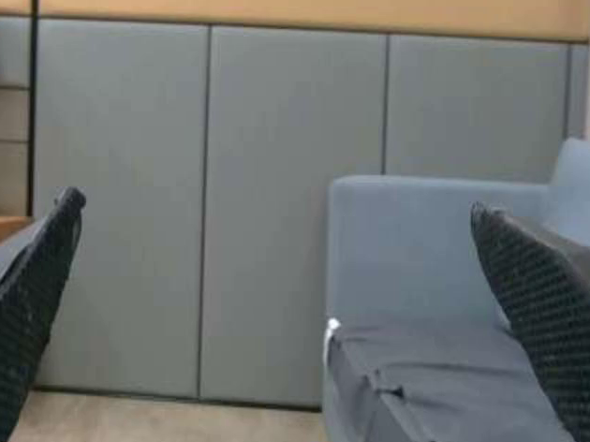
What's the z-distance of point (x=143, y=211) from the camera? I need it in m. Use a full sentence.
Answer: The depth of point (x=143, y=211) is 1.359m.
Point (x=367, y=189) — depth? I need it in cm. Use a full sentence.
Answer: Point (x=367, y=189) has a depth from the camera of 123.8cm.
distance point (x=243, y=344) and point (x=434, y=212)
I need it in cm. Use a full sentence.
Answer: The straight-line distance between point (x=243, y=344) and point (x=434, y=212) is 62.3cm.
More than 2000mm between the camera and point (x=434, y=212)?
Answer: no
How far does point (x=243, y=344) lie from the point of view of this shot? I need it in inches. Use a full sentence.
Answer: The camera sees point (x=243, y=344) at a depth of 55.4in.
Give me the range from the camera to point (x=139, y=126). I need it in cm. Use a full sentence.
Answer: The depth of point (x=139, y=126) is 135.1cm.
